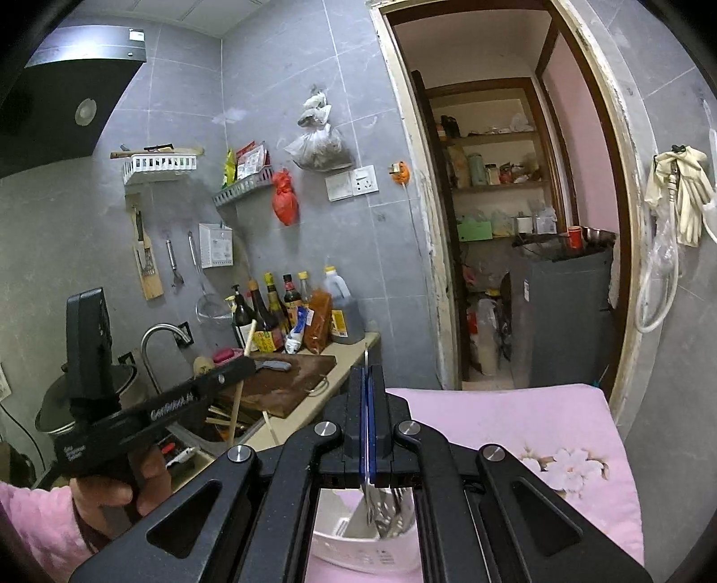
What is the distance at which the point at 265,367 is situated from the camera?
0.757 m

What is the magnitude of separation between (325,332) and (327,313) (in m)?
0.064

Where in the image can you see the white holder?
(358,551)

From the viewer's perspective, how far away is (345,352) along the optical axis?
844 mm

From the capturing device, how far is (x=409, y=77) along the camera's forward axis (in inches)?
26.65

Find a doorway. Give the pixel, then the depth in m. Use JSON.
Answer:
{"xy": [506, 224], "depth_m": 1.744}

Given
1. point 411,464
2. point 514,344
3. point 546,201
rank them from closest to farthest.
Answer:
point 411,464 → point 514,344 → point 546,201

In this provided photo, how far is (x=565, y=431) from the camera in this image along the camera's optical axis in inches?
13.38

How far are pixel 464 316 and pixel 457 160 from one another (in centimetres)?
113.3

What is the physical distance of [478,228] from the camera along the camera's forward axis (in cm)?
174.0

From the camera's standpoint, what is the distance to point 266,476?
63 millimetres

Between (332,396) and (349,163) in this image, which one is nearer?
(332,396)

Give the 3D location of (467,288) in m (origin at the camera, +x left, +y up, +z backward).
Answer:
(-0.756, 0.100, -1.842)

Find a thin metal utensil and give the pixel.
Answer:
(366, 358)

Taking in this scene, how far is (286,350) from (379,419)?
88.5 cm

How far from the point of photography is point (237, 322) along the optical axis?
0.917 meters

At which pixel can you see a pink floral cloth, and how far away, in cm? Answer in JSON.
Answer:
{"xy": [537, 425], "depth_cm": 38.1}

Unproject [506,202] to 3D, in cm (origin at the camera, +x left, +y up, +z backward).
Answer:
(-109.9, 75.3, -176.5)

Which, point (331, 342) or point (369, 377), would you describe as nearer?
point (369, 377)

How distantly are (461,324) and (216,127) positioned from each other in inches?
64.52

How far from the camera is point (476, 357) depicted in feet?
5.675
